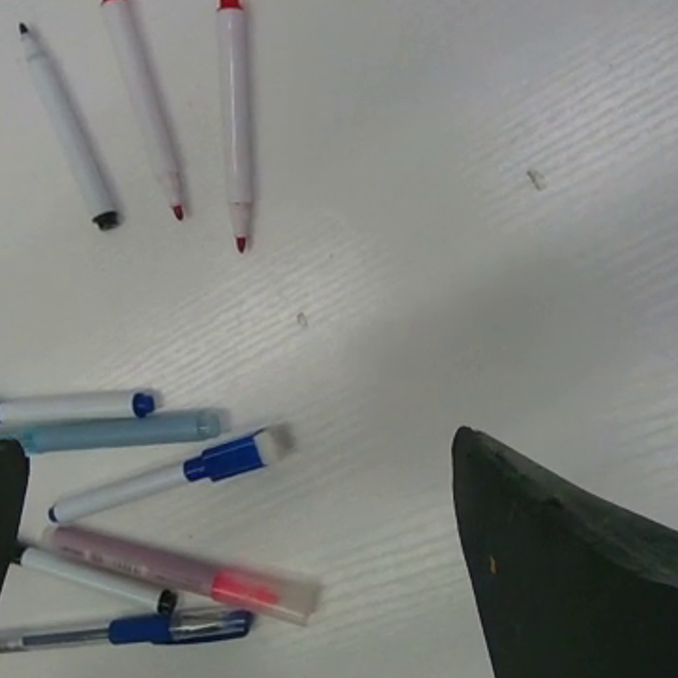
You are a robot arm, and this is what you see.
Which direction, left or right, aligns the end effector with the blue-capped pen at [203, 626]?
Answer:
left
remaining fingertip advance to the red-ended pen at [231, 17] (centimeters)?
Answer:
17.5cm
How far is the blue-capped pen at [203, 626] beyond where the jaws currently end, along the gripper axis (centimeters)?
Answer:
2.5cm
